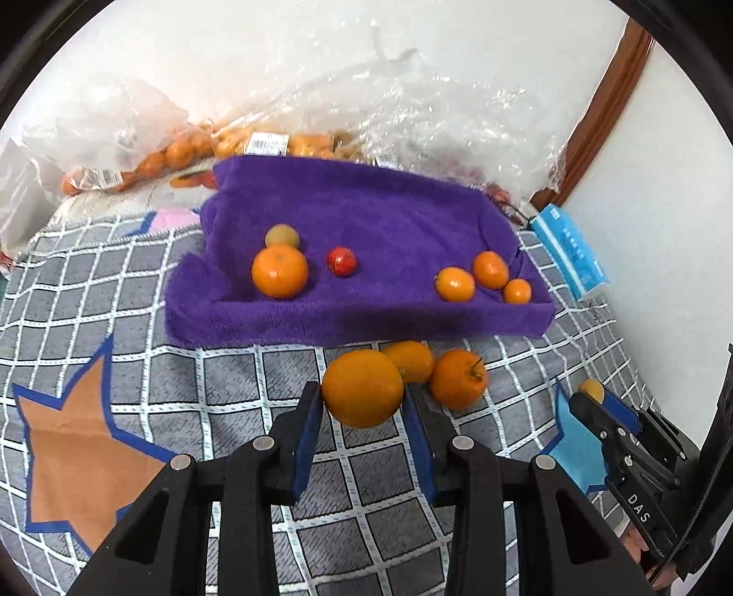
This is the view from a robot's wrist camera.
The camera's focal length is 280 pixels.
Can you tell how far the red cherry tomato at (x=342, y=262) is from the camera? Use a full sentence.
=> The distance between the lens and the red cherry tomato at (x=342, y=262) is 22.1 cm.
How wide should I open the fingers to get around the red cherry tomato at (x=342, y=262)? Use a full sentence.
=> Edge to edge, the red cherry tomato at (x=342, y=262) spans 2.4 cm.
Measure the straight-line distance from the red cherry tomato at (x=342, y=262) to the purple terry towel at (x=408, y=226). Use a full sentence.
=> The distance of the red cherry tomato at (x=342, y=262) from the purple terry towel at (x=408, y=226) is about 12.1 cm.
